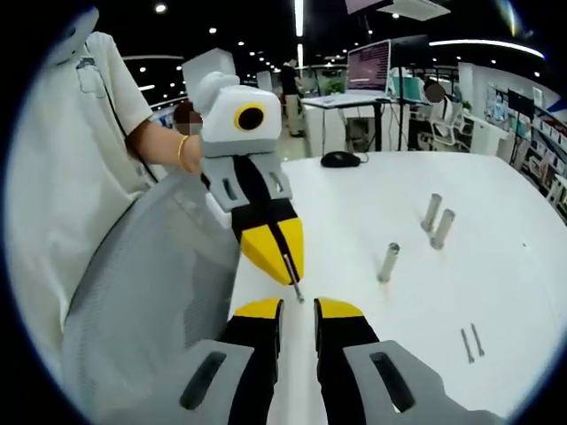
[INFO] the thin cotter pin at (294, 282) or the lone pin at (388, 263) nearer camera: the thin cotter pin
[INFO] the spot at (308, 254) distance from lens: 27.1 centimeters
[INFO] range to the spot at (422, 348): 12.9 centimeters
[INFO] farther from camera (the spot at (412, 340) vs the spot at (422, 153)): the spot at (422, 153)
